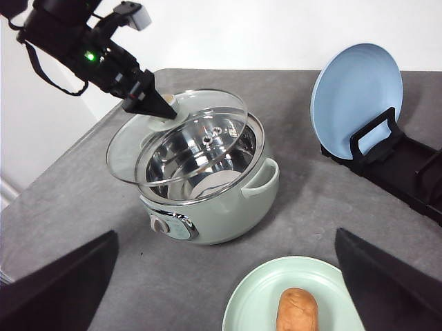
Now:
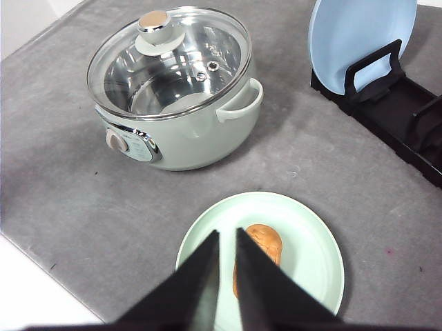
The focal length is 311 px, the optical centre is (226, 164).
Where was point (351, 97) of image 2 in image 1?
[359, 161]
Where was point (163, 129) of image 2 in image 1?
[198, 210]
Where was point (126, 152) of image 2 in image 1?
[168, 233]
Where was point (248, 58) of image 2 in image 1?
[262, 142]
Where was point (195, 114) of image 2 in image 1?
[223, 195]
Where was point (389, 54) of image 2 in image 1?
[386, 120]
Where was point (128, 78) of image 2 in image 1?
[162, 167]
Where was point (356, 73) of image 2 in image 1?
[359, 140]
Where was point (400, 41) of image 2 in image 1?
[393, 108]
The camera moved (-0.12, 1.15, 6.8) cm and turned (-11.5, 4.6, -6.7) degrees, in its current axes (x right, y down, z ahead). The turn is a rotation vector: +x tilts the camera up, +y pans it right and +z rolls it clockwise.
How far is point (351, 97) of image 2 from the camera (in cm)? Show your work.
In image 1: (359, 161)
Lens distortion: small
With the camera's turn undone = (359, 161) rotated by (11.5, -4.6, 6.7) degrees = (335, 113)
Shift in x = 335 − 351 = -16 px
Pixels from centre = 335 − 226 = 109 px
Depth = (focal length × move right − pixels from centre × move ahead) ÷ shift = (311 × (-0.12) − 109 × 6.8) ÷ (-16) = (-37.32 − 741.2) ÷ (-16) = -778.52 ÷ (-16) = 48.7 cm
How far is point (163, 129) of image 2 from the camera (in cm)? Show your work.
In image 1: (198, 210)
Lens distortion: small
With the camera's turn undone = (198, 210) rotated by (11.5, -4.6, 6.7) degrees = (171, 142)
Shift in y = 142 − 129 = 13 px
Pixels from centre = 142 − 164 = -22 px
Depth = (focal length × move down − pixels from centre × move ahead) ÷ shift = (311 × 1.15 − (-22) × 6.8) ÷ 13 = (357.65 − (-149.6)) ÷ 13 = 507.25 ÷ 13 = 39.0 cm
